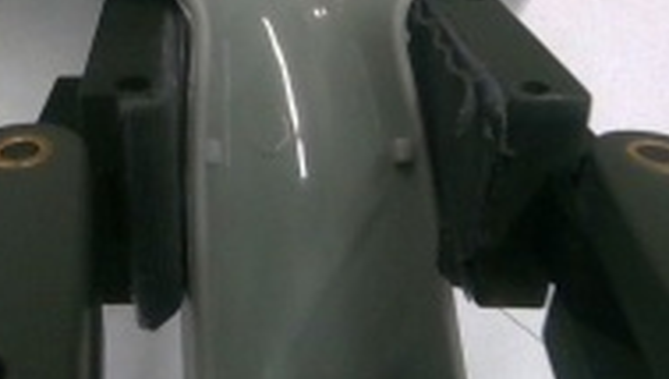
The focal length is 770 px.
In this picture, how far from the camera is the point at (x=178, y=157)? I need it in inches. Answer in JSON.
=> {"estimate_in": 3.3}
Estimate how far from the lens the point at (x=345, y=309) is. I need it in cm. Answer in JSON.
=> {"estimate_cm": 8.8}
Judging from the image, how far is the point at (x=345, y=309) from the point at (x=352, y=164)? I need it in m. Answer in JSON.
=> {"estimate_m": 0.017}
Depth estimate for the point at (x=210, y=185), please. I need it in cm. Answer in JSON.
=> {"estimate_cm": 9.1}
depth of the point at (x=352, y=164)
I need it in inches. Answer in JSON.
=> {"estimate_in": 3.7}
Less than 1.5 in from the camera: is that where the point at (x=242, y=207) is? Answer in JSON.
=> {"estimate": false}
